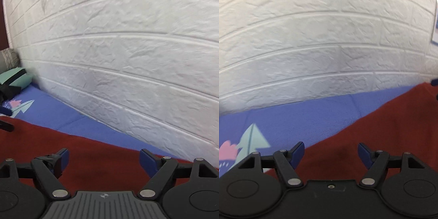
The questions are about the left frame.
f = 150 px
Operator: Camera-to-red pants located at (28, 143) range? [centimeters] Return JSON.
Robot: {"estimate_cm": 26.8}
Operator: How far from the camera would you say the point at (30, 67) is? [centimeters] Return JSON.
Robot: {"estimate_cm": 66.2}
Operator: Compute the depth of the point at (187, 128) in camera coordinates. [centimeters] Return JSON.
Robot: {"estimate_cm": 22.9}
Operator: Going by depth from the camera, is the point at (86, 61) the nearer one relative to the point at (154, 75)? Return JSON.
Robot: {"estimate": false}
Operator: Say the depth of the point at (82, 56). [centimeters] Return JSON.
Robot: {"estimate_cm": 33.9}
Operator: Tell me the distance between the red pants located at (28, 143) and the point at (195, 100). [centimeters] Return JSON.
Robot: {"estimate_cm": 31.5}
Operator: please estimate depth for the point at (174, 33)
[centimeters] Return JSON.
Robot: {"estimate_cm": 17.6}
